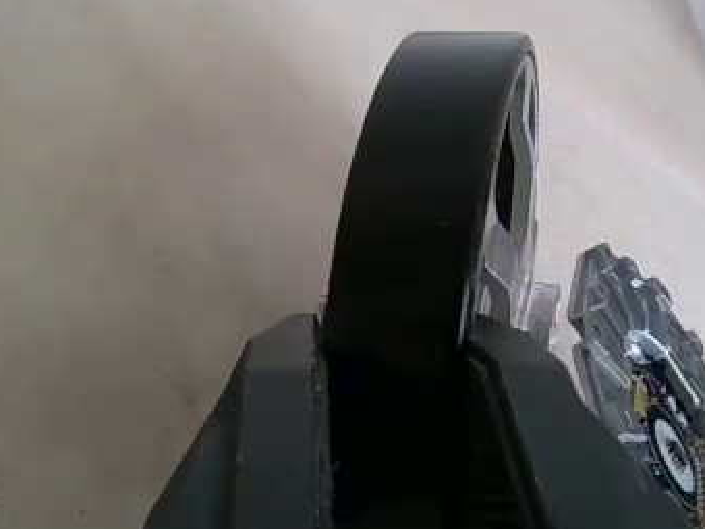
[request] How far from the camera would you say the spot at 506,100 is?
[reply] about 9.4 cm
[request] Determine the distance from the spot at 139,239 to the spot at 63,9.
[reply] about 5.2 cm
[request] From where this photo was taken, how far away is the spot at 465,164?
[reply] about 8.7 cm
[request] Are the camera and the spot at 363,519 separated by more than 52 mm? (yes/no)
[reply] yes
